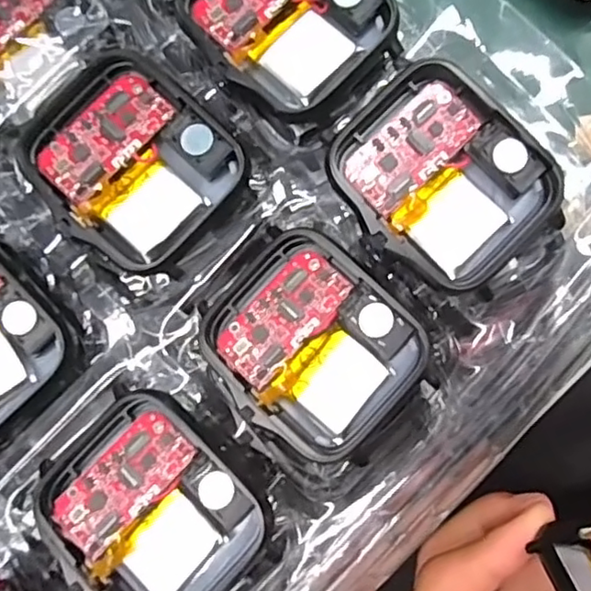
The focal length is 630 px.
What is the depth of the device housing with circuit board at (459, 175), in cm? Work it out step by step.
Opposite edges: (366, 105), (517, 255)
Physical size ≈ 4.5 cm
Size in pixels = √((517 - 366)² + (255 - 105)²) = 213 px
Distance = focal length · physical size / size in pixels = 630 · 4.5 / 213 = 13.3 cm
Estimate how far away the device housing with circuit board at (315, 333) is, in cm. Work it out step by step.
Opposite edges: (233, 284), (382, 428)
Physical size ≈ 4.4 cm
Size in pixels = √((382 - 233)² + (428 - 284)²) = 207 px
Distance = focal length · physical size / size in pixels = 630 · 4.4 / 207 = 13.4 cm
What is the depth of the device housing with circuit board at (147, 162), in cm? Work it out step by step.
Opposite edges: (60, 92), (200, 232)
Physical size ≈ 4.4 cm
Size in pixels = √((200 - 60)² + (232 - 92)²) = 198 px
Distance = focal length · physical size / size in pixels = 630 · 4.4 / 198 = 14.0 cm
